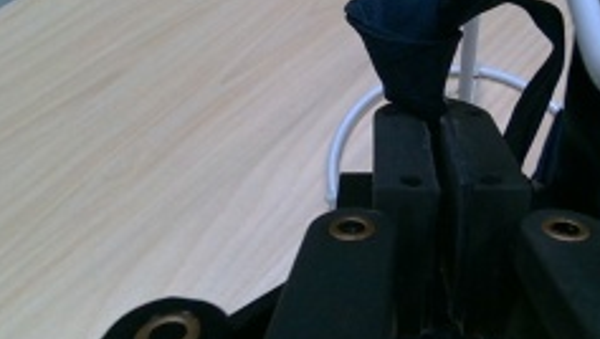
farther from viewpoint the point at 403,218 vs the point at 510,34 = The point at 510,34
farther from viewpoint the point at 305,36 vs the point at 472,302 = The point at 305,36
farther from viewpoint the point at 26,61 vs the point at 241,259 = The point at 26,61
